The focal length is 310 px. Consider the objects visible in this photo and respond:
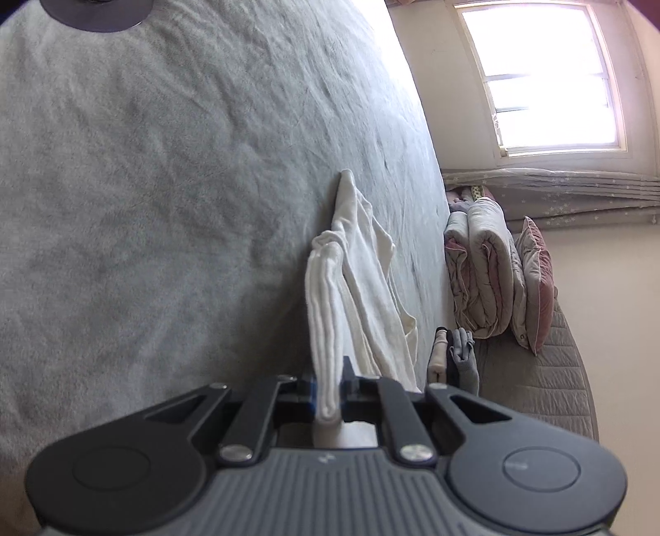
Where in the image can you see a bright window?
(544, 74)

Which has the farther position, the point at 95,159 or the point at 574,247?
the point at 574,247

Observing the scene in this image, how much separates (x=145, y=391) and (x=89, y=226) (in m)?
0.075

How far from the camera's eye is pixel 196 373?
14.2 cm

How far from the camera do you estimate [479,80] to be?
5.987ft

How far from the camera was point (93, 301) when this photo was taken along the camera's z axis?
97 mm

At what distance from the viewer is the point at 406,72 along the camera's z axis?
105.0 cm

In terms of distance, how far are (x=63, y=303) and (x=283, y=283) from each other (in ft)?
0.484

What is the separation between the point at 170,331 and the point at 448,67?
106.32 inches

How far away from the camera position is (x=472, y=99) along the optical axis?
1.940m

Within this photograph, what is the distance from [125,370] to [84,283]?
40 millimetres

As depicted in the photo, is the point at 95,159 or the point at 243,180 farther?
the point at 243,180

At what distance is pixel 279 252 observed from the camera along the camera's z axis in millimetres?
214

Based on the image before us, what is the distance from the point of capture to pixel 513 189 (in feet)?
6.870

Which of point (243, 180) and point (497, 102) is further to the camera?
point (497, 102)

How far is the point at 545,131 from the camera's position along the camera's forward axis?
1.915m

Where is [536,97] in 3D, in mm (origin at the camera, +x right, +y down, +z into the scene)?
(1804, -1643, 1773)

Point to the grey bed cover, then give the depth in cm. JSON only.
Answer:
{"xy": [164, 185], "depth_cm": 13.2}

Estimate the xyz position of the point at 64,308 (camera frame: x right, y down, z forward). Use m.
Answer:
(-0.099, 0.007, 0.085)

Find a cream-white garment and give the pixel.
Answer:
(354,280)

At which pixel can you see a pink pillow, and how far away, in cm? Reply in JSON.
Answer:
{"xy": [540, 288], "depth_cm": 103.6}
